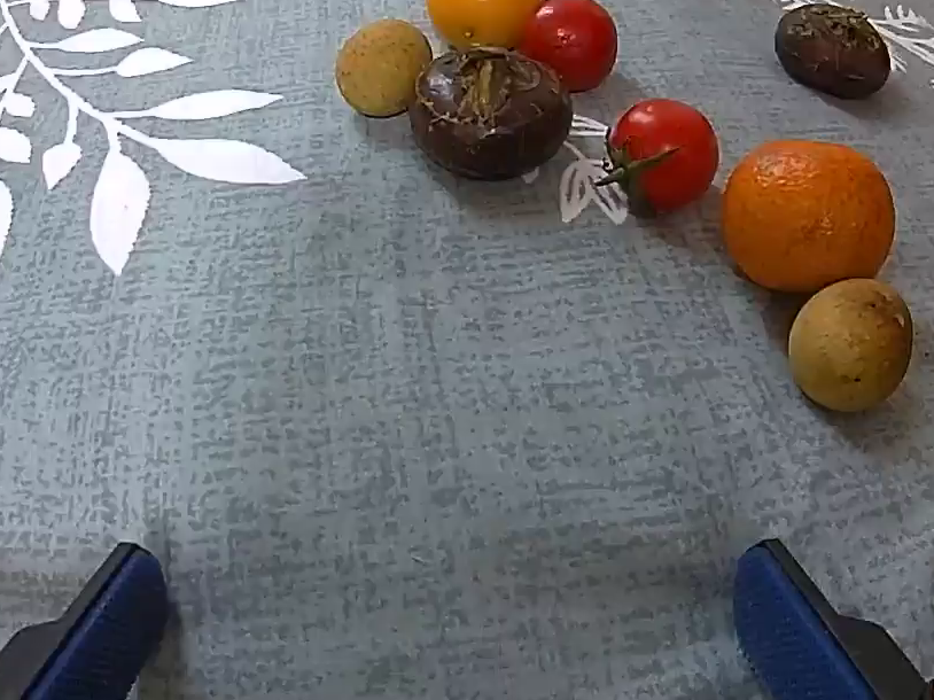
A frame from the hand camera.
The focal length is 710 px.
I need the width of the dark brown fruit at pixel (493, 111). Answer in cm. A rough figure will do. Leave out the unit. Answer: 4
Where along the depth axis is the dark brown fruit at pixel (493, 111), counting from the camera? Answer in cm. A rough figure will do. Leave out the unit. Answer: 16
